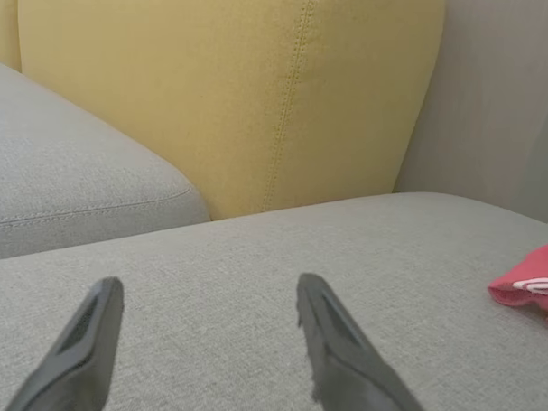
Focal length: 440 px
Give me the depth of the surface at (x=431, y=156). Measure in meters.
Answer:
0.748 metres.
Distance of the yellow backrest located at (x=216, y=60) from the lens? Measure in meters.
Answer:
0.599 metres.
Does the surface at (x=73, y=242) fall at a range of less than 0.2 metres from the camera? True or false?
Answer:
False.
